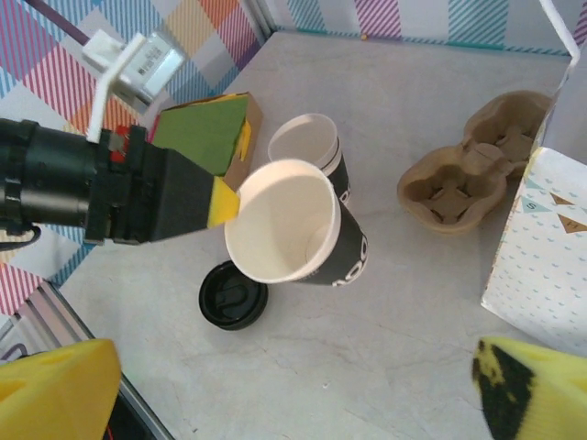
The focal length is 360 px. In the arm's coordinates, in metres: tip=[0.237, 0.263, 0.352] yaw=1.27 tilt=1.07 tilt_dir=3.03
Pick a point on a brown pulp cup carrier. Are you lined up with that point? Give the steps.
Brown pulp cup carrier: at (455, 185)
Spot straight below the gripper: (407, 427)
Gap right in the image ≈ 0.107 m
Gap up in the image ≈ 0.263 m
Image right, in the arm's axes = (cos(yaw), sin(yaw)) = (cos(1.27), sin(1.27)) = (0.296, 0.955)
Image up, in the arm's axes = (-sin(yaw), cos(yaw)) = (-0.955, 0.296)
Move = gap right × image right + gap up × image up = 0.107 × (0.296, 0.955) + 0.263 × (-0.955, 0.296) = (-0.219, 0.180) m
New position = tip + move = (0.237, 0.263) + (-0.219, 0.180) = (0.018, 0.443) m
Distance to move = √((-0.219)² + 0.180²) = 0.283 m
Lined up (within 0.02 m)? 0.283 ≥ 0.02, so no
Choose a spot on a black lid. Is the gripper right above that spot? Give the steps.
Black lid: at (233, 300)
Spot straight below the gripper: (407, 427)
Gap right in the image ≈ -0.200 m
Gap up in the image ≈ 0.156 m
Image right, in the arm's axes = (cos(yaw), sin(yaw)) = (cos(1.27), sin(1.27)) = (0.296, 0.955)
Image up, in the arm's axes = (-sin(yaw), cos(yaw)) = (-0.955, 0.296)
Move = gap right × image right + gap up × image up = -0.200 × (0.296, 0.955) + 0.156 × (-0.955, 0.296) = (-0.208, -0.145) m
New position = tip + move = (0.237, 0.263) + (-0.208, -0.145) = (0.029, 0.118) m
Distance to move = √((-0.208)² + (-0.145)²) = 0.254 m
Lined up (within 0.02 m)? 0.254 ≥ 0.02, so no
